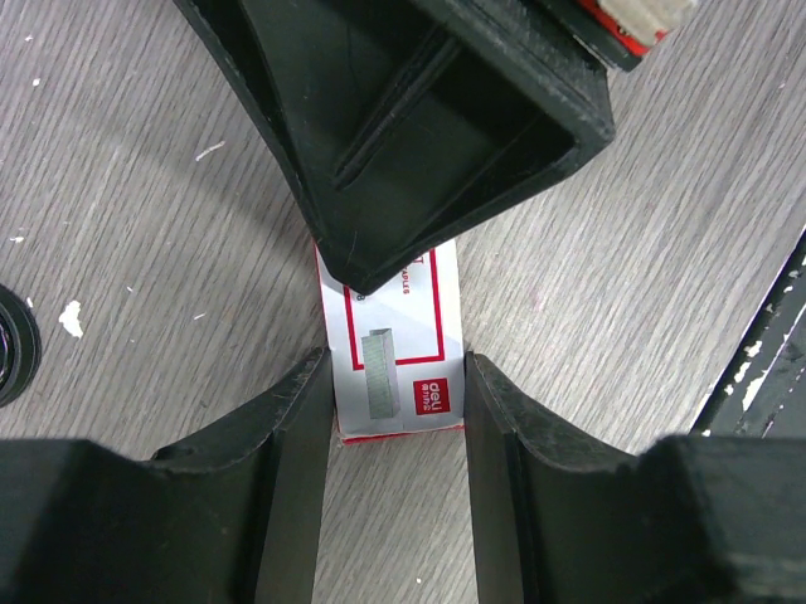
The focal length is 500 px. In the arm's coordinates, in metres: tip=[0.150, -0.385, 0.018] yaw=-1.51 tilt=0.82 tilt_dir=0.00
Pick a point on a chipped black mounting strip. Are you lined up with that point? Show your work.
Chipped black mounting strip: at (757, 399)
Spot straight below the gripper: (395, 360)
Offset right in the image ≈ 0.120 m
Offset up in the image ≈ -0.015 m
Image right, in the arm's axes = (cos(yaw), sin(yaw)) = (cos(-1.51), sin(-1.51)) = (0.061, -0.998)
Image up, in the arm's axes = (-sin(yaw), cos(yaw)) = (0.998, 0.061)
Move = offset right * image right + offset up * image up = 0.120 * (0.061, -0.998) + (-0.015) * (0.998, 0.061) = (-0.008, -0.121) m
Goal = tip + move = (0.150, -0.385) + (-0.008, -0.121) = (0.142, -0.506) m
Distance to move = sqrt((-0.008)^2 + (-0.121)^2) = 0.121 m
Lined up (within 0.02 m)? 0.121 >= 0.02, so no
